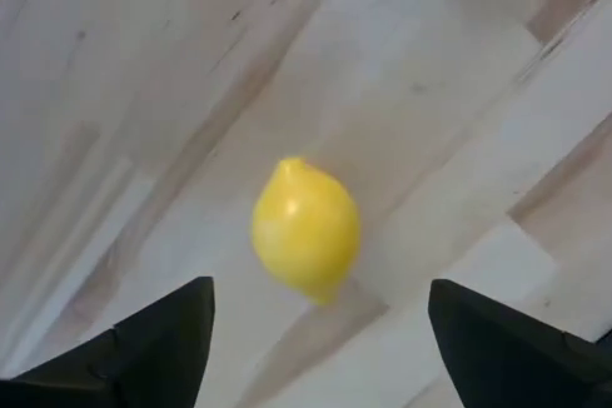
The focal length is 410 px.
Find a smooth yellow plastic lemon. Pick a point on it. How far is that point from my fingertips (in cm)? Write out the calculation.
Where the fingertips would meet: pixel (320, 299), depth ≈ 11.0 cm
Smooth yellow plastic lemon: pixel (306, 230), depth ≈ 14.7 cm
Ahead = object depth - fingertip depth = 14.7 - 11.0 = 3.7 cm
Right of the fingertips ≈ -0.2 cm
Down from the fingertips ≈ -1.8 cm
Distance = √(ahead² + right² + down²) = √(3.7² + (-0.2)² + (-1.8)²) = 4.1 cm
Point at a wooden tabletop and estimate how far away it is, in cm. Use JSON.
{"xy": [44, 149], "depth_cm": 17.1}
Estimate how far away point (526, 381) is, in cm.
6.8
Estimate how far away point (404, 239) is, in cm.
19.1
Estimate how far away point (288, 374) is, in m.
0.215
